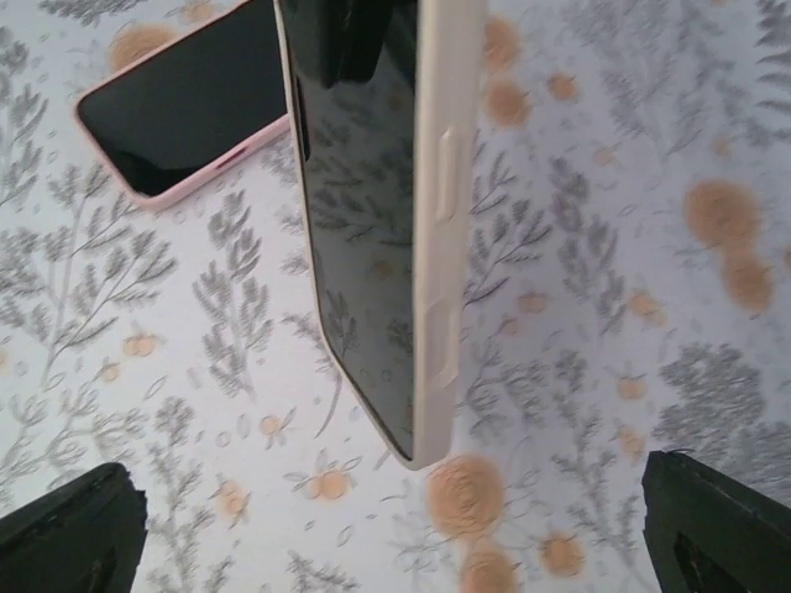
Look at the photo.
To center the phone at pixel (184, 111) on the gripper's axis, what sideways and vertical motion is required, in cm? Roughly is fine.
left by 11 centimetres and up by 4 centimetres

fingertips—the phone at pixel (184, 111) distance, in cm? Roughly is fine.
25 centimetres

